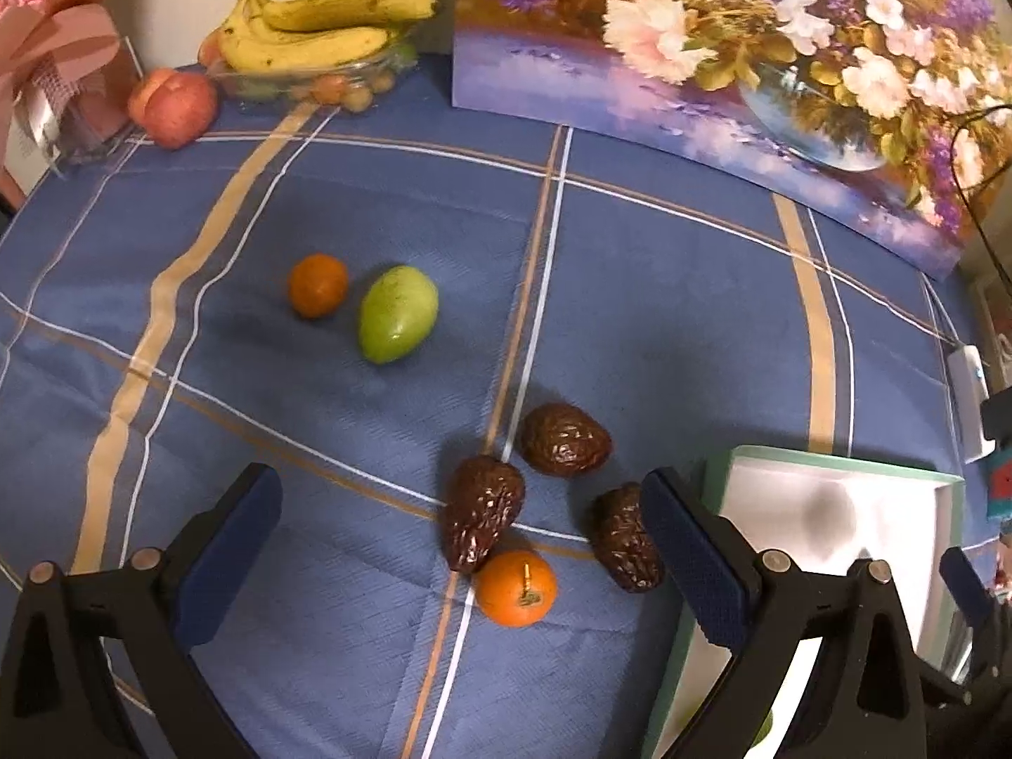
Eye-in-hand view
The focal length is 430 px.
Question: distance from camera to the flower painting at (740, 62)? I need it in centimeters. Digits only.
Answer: 21.7

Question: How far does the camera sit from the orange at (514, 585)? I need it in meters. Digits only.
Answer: 0.153

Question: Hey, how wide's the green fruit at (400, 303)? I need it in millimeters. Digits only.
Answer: 49

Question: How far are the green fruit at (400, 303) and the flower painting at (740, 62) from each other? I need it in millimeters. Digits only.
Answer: 301

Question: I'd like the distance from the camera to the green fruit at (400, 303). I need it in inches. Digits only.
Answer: 8.2

